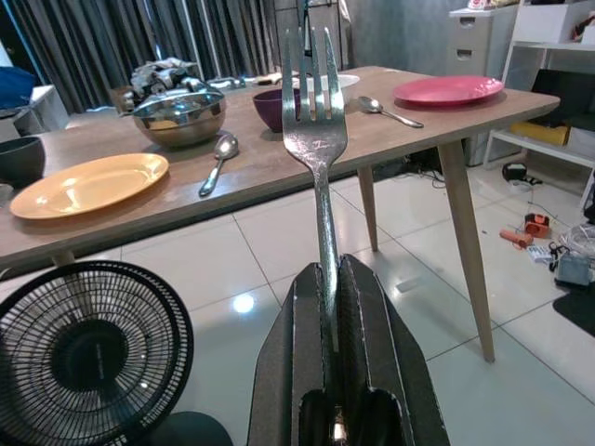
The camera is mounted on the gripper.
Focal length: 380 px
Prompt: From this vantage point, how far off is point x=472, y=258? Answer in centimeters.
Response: Maybe 82.8 centimeters.

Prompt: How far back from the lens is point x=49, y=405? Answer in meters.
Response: Depth: 0.541 meters.

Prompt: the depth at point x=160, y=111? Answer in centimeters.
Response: It's about 69.3 centimeters away.

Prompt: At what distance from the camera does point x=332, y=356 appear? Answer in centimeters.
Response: 7.6 centimeters, roughly.

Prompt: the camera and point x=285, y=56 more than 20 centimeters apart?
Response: No

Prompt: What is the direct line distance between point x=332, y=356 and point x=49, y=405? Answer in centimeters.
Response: Roughly 64.0 centimeters in a straight line.

